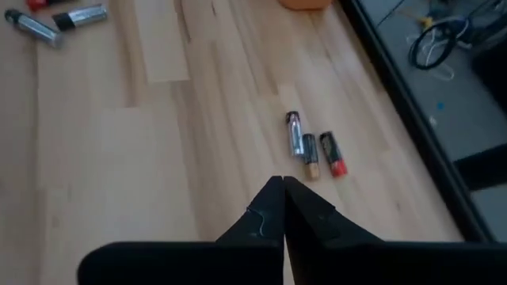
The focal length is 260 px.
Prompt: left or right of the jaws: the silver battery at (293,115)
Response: right

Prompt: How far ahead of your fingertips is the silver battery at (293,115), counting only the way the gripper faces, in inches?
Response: 6.7

